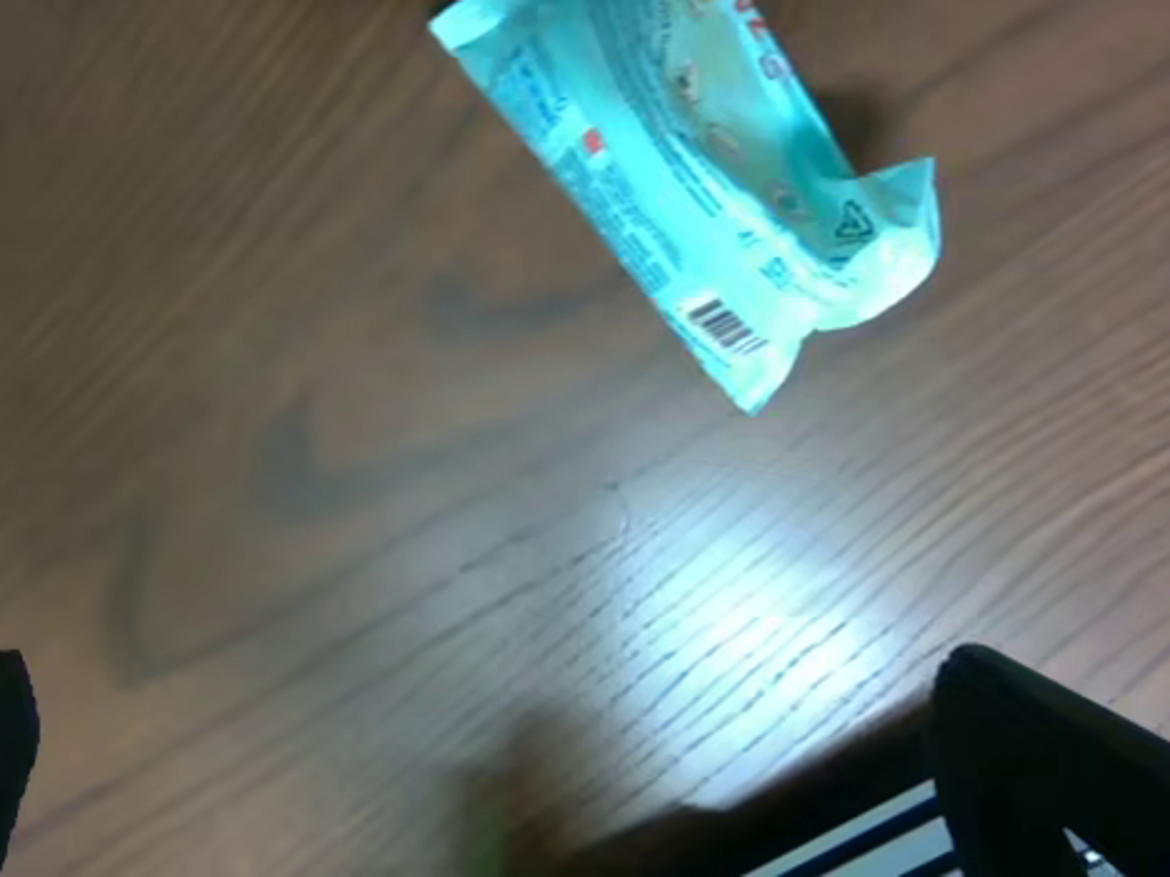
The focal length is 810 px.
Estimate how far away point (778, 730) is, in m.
0.263
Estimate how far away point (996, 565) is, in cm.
23.7
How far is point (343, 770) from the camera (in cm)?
29.1
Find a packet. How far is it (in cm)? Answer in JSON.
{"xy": [773, 248], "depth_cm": 17.5}
